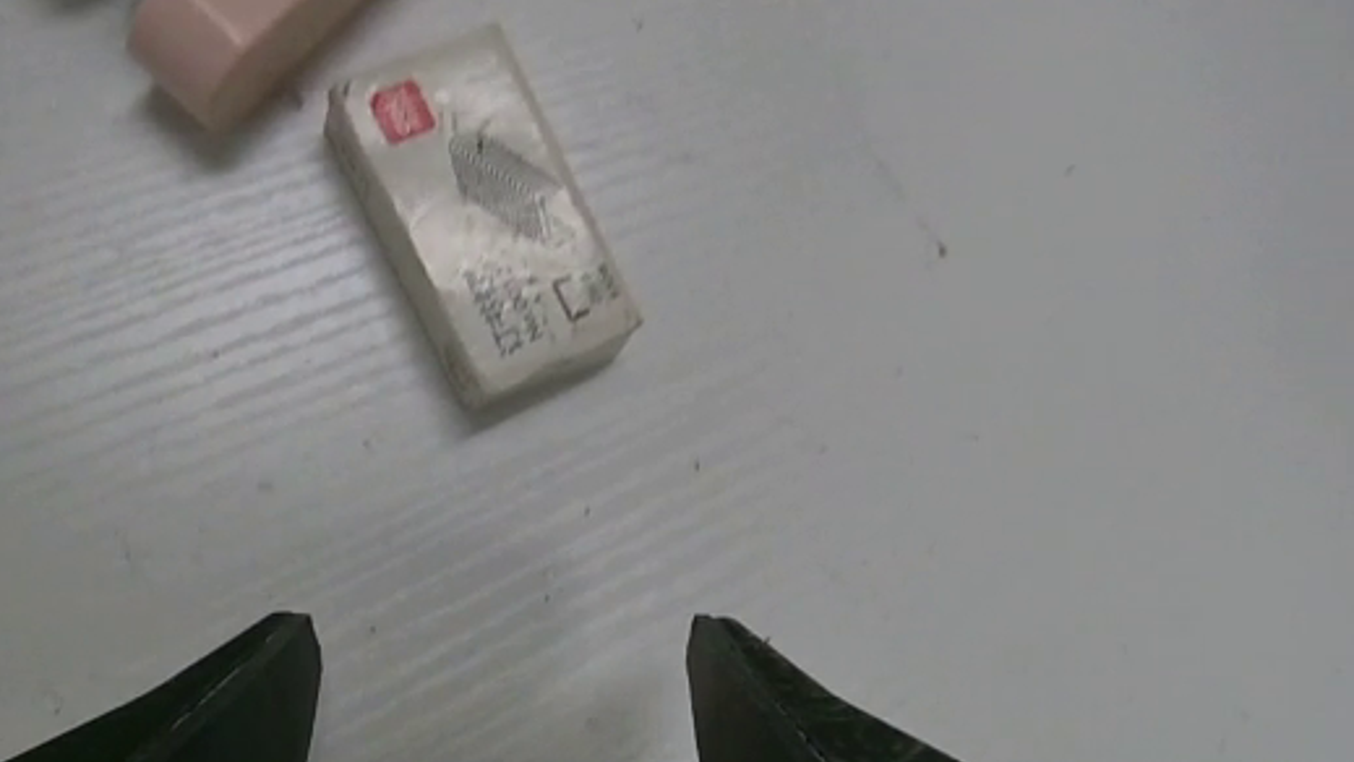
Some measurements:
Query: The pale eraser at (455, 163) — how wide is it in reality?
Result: Something like 3.2cm.
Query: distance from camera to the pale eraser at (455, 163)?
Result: I'd estimate 16.0cm.
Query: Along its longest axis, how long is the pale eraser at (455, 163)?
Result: It measures roughly 5.5cm.
